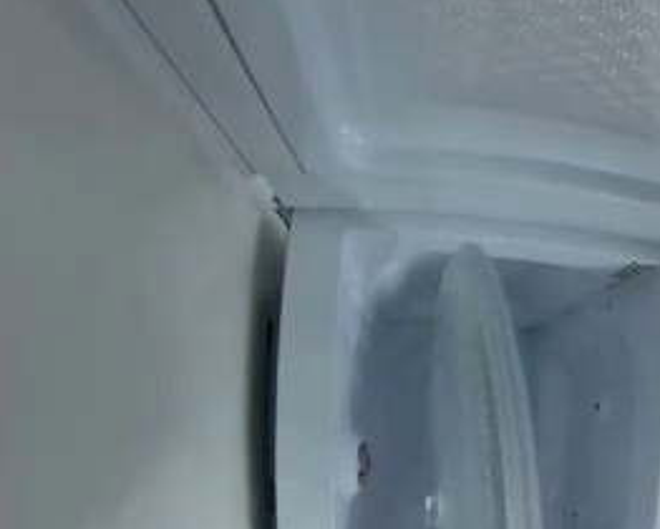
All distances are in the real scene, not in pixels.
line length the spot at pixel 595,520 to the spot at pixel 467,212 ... 27 centimeters
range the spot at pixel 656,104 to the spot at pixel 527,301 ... 24 centimeters
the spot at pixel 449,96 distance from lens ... 13 centimeters
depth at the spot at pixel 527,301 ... 31 centimeters
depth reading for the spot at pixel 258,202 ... 21 centimeters
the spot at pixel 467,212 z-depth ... 18 centimeters
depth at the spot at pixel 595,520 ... 20 centimeters
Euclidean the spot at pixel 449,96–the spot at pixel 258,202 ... 11 centimeters
